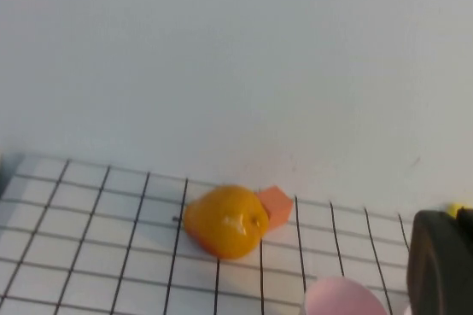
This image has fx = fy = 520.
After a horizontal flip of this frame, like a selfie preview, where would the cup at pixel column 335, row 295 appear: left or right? left
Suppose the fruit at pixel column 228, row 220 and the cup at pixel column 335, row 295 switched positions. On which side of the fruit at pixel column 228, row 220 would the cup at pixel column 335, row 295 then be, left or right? left
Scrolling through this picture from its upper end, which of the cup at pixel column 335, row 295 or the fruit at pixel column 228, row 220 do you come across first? the fruit
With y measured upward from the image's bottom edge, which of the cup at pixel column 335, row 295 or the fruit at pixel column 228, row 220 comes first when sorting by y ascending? the cup
